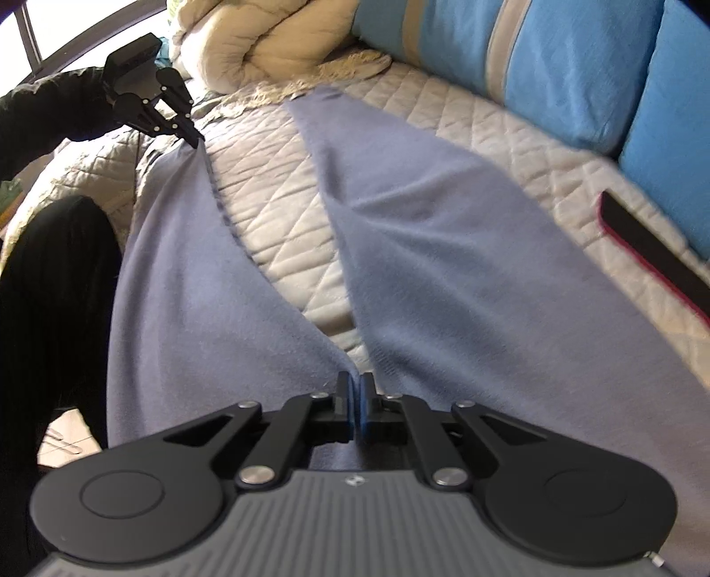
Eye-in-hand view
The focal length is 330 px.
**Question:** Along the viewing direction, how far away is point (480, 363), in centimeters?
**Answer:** 17.3

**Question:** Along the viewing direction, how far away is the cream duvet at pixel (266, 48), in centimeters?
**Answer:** 52.3

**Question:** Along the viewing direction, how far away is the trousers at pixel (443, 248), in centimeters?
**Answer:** 22.6

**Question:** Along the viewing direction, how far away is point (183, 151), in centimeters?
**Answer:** 41.1

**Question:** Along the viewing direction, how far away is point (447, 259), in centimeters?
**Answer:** 22.1

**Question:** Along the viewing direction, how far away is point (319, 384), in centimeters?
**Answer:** 16.7

